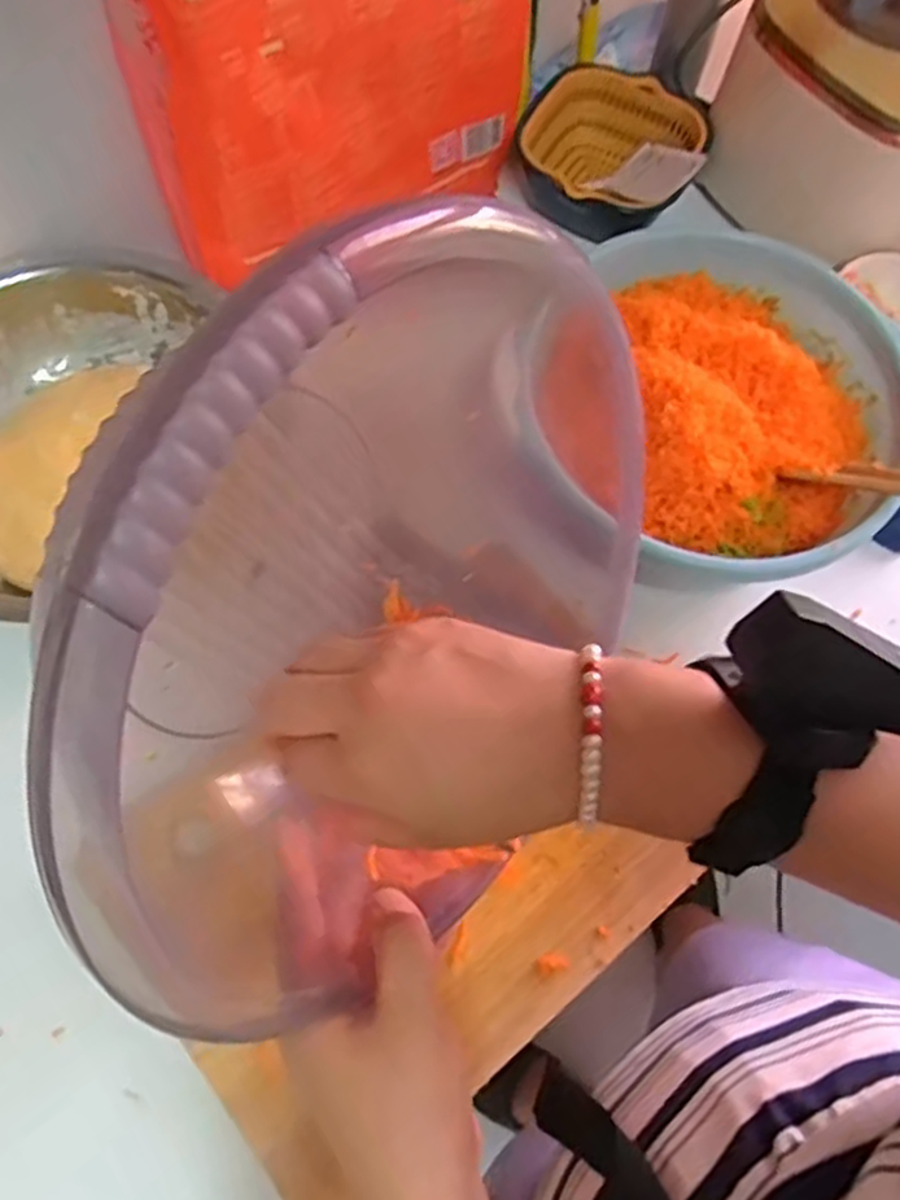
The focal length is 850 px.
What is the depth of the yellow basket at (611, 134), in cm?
74.1
